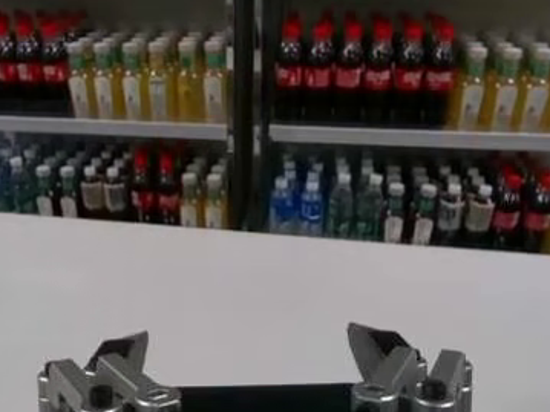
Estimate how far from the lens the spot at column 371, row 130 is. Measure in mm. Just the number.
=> 1258
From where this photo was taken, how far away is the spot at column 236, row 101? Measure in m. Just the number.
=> 1.192
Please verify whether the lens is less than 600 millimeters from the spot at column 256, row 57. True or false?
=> false
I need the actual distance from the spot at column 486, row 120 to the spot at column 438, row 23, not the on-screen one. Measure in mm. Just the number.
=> 263
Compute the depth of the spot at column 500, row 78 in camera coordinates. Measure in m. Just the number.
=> 1.225
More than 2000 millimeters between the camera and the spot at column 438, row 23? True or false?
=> false
